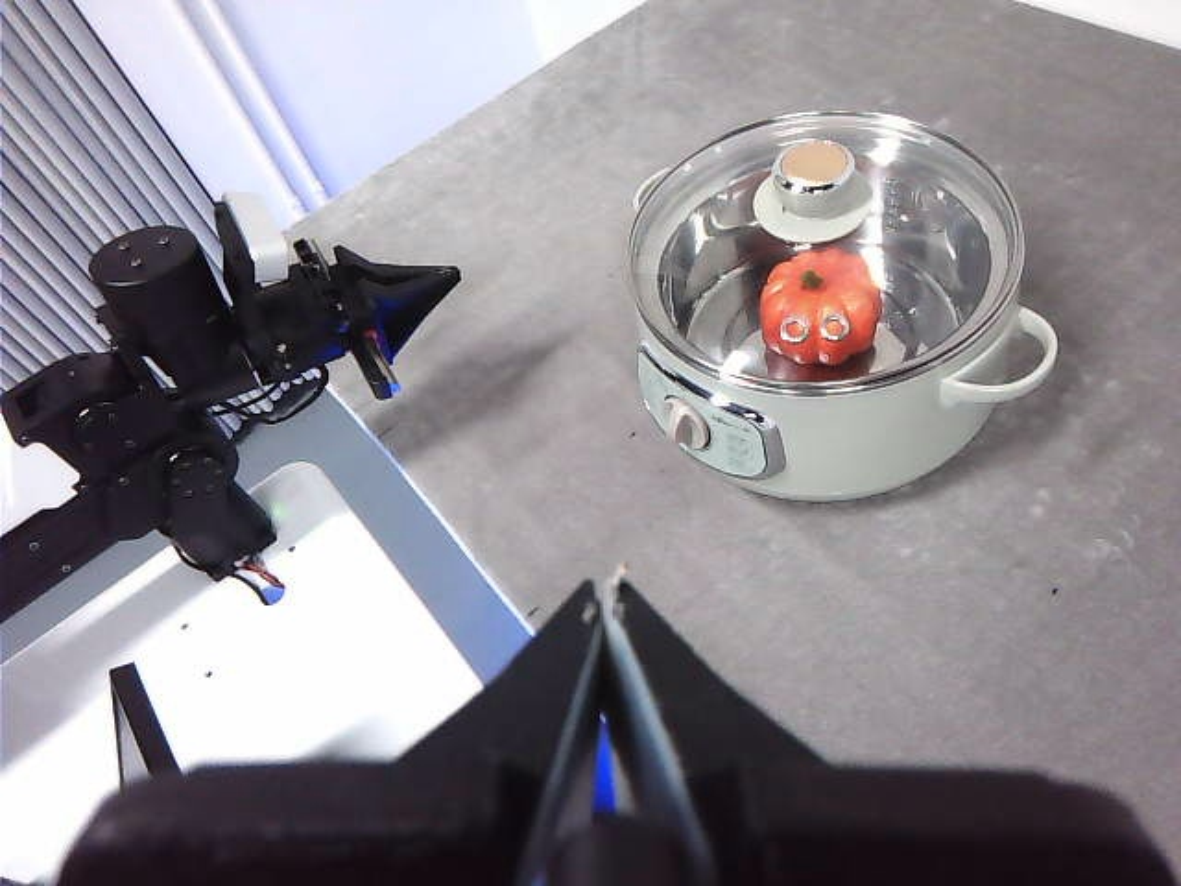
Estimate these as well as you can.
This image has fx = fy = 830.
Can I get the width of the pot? Around 23.8 cm.
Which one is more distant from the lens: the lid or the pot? The lid.
